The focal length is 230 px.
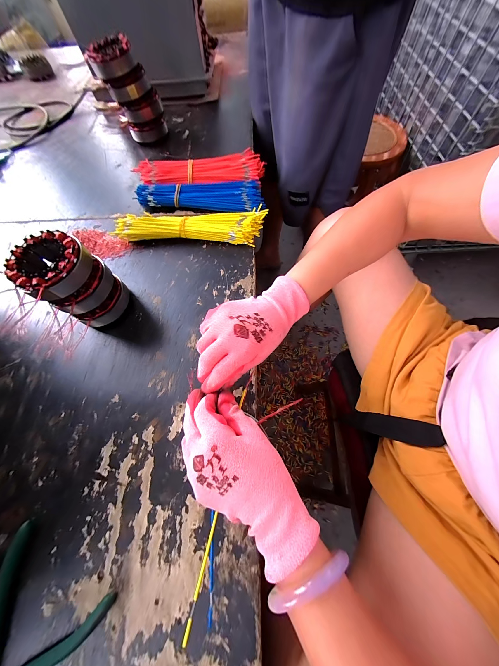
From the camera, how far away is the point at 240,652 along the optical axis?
0.21m

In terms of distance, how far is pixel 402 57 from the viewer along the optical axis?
785 mm

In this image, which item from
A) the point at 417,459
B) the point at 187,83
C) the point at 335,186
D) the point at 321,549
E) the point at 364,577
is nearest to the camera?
the point at 321,549

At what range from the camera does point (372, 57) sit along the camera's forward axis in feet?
1.10

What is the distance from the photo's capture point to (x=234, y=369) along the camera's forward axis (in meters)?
0.23

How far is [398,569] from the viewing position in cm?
26.5

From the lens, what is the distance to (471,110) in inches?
23.08

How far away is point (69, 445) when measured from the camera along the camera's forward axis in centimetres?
29.2

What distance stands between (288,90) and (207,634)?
2.539 ft

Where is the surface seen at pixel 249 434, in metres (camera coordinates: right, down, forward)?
(0.000, 0.096, 0.211)

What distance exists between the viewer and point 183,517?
25.1 centimetres

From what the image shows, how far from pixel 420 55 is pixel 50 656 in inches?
58.34

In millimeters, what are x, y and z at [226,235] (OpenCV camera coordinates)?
(-40, -172, 396)

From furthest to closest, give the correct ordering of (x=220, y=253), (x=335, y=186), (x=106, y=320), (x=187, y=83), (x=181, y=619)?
(x=187, y=83), (x=335, y=186), (x=220, y=253), (x=106, y=320), (x=181, y=619)

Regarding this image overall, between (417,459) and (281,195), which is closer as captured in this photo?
(417,459)

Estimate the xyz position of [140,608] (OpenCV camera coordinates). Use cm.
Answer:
(-10.9, 27.5, 22.5)

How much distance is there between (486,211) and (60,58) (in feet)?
4.58

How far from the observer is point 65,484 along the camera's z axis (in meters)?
0.27

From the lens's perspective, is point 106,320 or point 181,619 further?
point 106,320

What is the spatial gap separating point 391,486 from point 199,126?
854mm

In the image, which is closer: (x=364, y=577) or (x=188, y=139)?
(x=364, y=577)

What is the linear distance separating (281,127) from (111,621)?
79.6cm

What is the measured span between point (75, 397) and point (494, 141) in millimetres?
1099
